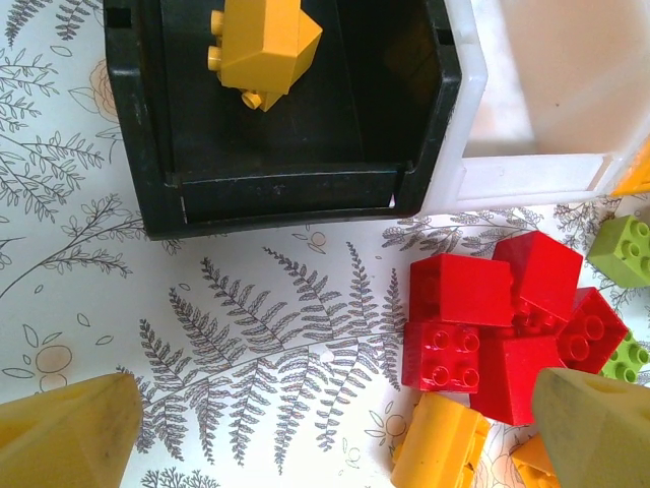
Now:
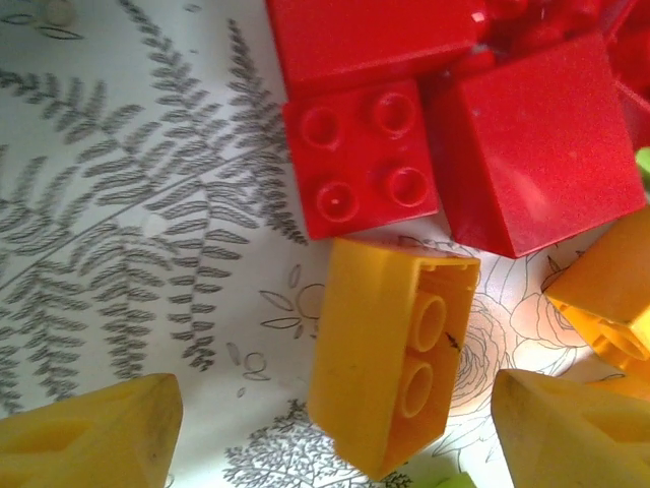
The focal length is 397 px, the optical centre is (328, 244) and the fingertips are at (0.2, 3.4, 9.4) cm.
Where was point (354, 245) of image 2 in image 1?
[445, 399]
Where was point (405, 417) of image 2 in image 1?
out of view
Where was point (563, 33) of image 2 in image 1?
[540, 331]
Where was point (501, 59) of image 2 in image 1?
[516, 334]
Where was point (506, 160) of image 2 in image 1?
[515, 378]
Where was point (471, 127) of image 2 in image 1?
[504, 360]
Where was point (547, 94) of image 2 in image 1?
[534, 355]
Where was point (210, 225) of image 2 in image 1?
[355, 365]
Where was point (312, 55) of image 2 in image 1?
[452, 309]
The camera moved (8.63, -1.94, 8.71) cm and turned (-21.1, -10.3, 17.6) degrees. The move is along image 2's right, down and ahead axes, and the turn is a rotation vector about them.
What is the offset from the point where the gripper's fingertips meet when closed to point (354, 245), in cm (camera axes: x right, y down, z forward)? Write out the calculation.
In image 1: (445, 399)
Lens distortion: small
With the camera's turn undone = (445, 399) rotated by (21.1, 10.3, -17.6) degrees = (539, 199)
Shift in x = 539 − 354 = 185 px
Pixels from centre = 539 − 328 = 211 px
Depth = (focal length × move right − pixels from centre × move ahead) ÷ shift = (397 × 8.63 − 211 × 8.71) ÷ 185 = (3426.11 − 1837.81) ÷ 185 = 1588.3 ÷ 185 = 8.6 cm
Right of the camera = (x − centre x) × depth ÷ focal length = (354 − 328) × 8.6 ÷ 397 = 0.6 cm
Down from the camera = (y − centre y) × depth ÷ focal length = (245 − 244) × 8.6 ÷ 397 = 0.0 cm
From the fingertips = (right, down, depth) − fingertips = (0.6, 0.0, 8.6) − (0.2, 3.4, 9.4) = (0.4, -3.4, -0.8) cm
Is that point where the fingertips would close? no
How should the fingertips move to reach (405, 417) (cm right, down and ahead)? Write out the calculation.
In image 1: out of view, so can't triangulate
Depth by eye ≈ 9.3 cm
Right of the camera = (x − centre x) × depth ÷ focal length = (405 − 328) × 9.3 ÷ 397 = 1.8 cm
Down from the camera = (y − centre y) × depth ÷ focal length = (417 − 244) × 9.3 ÷ 397 = 4.1 cm
From the fingertips = (right, down, depth) − fingertips = (1.8, 4.1, 9.3) − (0.2, 3.4, 9.4) = (1.6, 0.7, -0.1) cm
Is that point where the fingertips would close? yes
